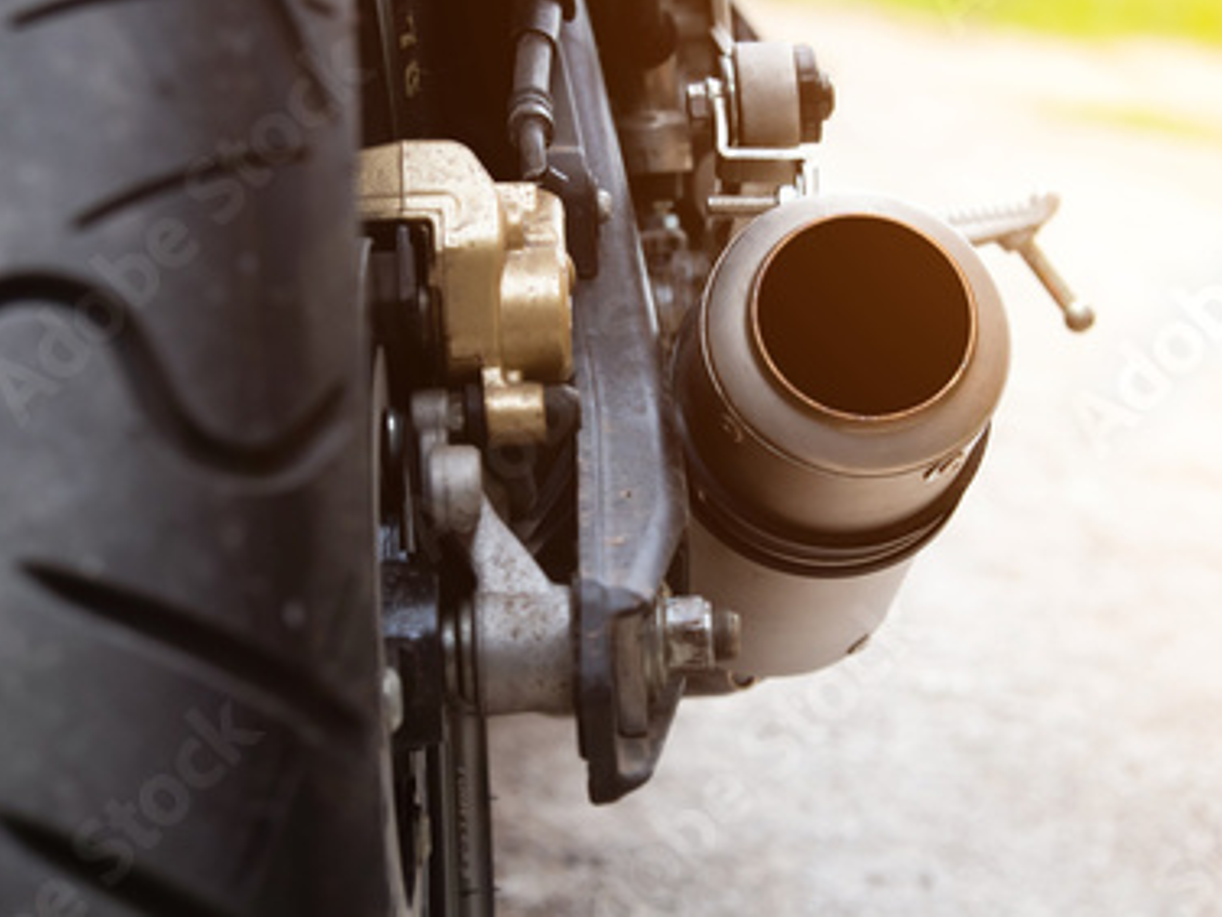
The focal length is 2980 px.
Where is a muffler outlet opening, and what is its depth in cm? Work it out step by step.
Position in the image: (862, 317)
Edge pixels: (755, 291), (973, 346)
Size in the image = sqrt((973 - 755)^2 + (346 - 291)^2) = 225 px
Real size: about 6.8 cm
Distance from the camera = focal length * real size / size in the image = 2980 * 6.8 / 225 = 90.1 cm
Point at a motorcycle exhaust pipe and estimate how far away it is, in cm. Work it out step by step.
Position in the image: (833, 417)
Edge pixels: (768, 674), (885, 199)
Size in the image = sqrt((885 - 768)^2 + (674 - 199)^2) = 489 px
Real size: about 14.3 cm
Distance from the camera = focal length * real size / size in the image = 2980 * 14.3 / 489 = 87.1 cm
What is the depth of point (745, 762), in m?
1.324
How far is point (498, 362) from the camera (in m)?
0.780
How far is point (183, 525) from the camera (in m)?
0.630
